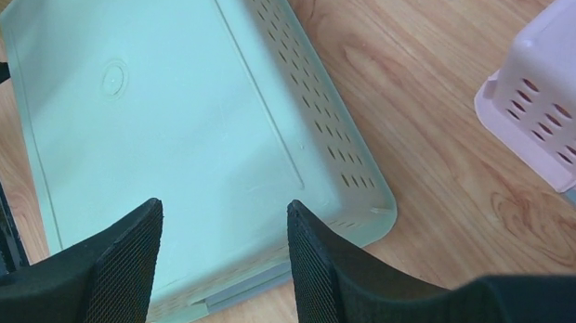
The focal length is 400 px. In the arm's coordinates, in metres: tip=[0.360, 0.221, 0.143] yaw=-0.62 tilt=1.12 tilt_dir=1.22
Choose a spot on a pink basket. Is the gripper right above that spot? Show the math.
Pink basket: at (556, 102)
Spot straight below the gripper: (268, 212)
Error right in the image ≈ 0.113 m
Error up in the image ≈ 0.039 m
Image right, in the arm's axes = (cos(yaw), sin(yaw)) = (cos(-0.62), sin(-0.62)) = (0.814, -0.581)
Image up, in the arm's axes = (-sin(yaw), cos(yaw)) = (0.581, 0.814)
Move = error right * image right + error up * image up = 0.113 * (0.814, -0.581) + 0.039 * (0.581, 0.814) = (0.115, -0.034) m
Goal = tip + move = (0.360, 0.221) + (0.115, -0.034) = (0.475, 0.187) m
Length of the move = sqrt(0.115^2 + (-0.034)^2) = 0.120 m
Lined up (within 0.02 m)? 0.120 >= 0.02, so no
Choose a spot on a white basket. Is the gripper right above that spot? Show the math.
White basket: at (181, 108)
Spot straight below the gripper: (268, 212)
Error right in the image ≈ -0.051 m
Error up in the image ≈ 0.057 m
Image right, in the arm's axes = (cos(yaw), sin(yaw)) = (cos(-0.62), sin(-0.62)) = (0.814, -0.581)
Image up, in the arm's axes = (-sin(yaw), cos(yaw)) = (0.581, 0.814)
Move = error right * image right + error up * image up = -0.051 * (0.814, -0.581) + 0.057 * (0.581, 0.814) = (-0.008, 0.076) m
Goal = tip + move = (0.360, 0.221) + (-0.008, 0.076) = (0.352, 0.297) m
Length of the move = sqrt((-0.008)^2 + 0.076^2) = 0.076 m
Lined up (within 0.02 m)? 0.076 >= 0.02, so no
